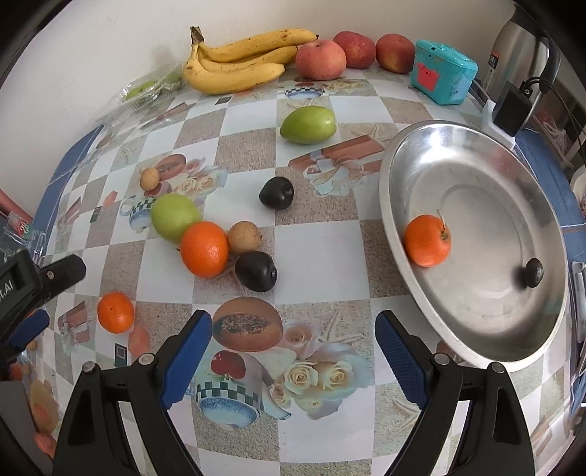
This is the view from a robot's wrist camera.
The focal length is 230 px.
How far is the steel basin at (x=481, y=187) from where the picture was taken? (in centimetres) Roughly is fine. 16 cm
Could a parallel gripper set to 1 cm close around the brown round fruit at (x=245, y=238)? no
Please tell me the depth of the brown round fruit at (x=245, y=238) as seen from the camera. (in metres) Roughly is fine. 0.15 m
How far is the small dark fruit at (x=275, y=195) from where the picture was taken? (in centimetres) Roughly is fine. 16 cm
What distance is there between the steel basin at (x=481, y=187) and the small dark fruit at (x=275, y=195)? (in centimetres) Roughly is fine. 21 cm
